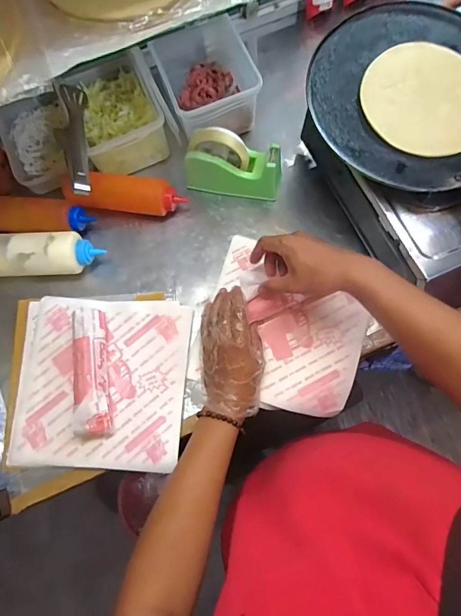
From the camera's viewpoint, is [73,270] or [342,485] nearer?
[342,485]

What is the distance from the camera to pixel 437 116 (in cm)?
51.2

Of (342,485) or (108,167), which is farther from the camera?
(108,167)

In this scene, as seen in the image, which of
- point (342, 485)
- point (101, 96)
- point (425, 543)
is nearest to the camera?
point (425, 543)

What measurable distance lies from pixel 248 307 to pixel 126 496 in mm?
926

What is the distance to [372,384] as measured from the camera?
4.819 ft

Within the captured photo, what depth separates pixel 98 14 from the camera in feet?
1.450

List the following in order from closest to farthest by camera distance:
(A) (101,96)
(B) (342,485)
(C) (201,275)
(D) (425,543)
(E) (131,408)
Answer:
(D) (425,543)
(B) (342,485)
(E) (131,408)
(C) (201,275)
(A) (101,96)

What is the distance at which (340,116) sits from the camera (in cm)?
51.1

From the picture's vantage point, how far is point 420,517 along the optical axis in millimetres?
264

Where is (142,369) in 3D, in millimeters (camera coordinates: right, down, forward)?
(-136, 95, 573)

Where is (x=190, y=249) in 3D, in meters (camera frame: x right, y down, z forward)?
(-0.069, -0.100, 0.630)

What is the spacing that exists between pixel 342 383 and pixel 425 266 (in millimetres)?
205

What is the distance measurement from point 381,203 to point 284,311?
20.8 centimetres

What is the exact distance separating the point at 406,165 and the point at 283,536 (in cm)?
46.5

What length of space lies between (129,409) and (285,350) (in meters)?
0.254

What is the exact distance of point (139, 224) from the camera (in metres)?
0.646

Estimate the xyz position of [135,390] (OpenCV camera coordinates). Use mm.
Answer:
(-145, 126, 566)

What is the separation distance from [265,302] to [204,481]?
25.9 centimetres

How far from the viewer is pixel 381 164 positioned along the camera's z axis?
49.0 centimetres

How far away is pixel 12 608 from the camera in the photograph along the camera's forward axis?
1364 millimetres

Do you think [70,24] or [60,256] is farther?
[60,256]

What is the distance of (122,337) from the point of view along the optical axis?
58.8 centimetres
